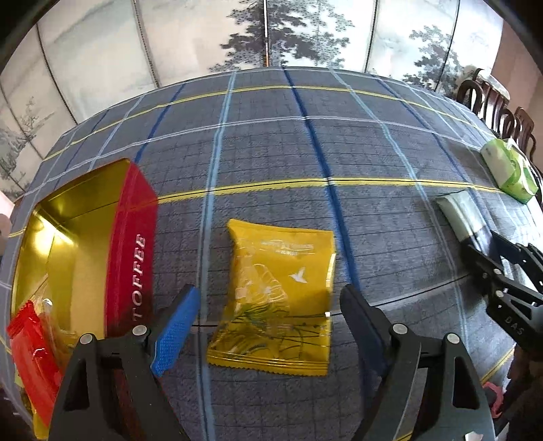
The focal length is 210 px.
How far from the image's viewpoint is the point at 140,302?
11.1cm

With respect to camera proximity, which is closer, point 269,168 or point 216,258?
point 216,258

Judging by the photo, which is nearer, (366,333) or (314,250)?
(366,333)

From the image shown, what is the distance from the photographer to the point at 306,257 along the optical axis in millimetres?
124

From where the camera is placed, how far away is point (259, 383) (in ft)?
0.332

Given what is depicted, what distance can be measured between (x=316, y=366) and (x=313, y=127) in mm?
231

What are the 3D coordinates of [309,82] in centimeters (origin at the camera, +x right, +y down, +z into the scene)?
(6.8, -25.9, 29.4)

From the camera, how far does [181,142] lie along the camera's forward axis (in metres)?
0.213

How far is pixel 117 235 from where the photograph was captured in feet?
0.328

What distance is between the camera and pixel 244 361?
0.106 m

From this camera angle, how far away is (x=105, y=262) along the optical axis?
0.463 ft

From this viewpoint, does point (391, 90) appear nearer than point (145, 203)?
No

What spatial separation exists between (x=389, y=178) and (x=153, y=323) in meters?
0.216

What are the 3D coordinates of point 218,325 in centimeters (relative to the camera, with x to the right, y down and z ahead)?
(-3.3, 6.0, 12.0)

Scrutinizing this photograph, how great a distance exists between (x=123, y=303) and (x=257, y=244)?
0.295ft

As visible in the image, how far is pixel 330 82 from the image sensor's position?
0.970ft

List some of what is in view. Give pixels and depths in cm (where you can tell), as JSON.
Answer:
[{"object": "plaid tablecloth", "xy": [271, 142], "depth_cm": 20.2}, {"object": "red snack packet", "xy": [31, 356]}]

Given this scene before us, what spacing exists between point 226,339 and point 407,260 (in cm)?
14.0
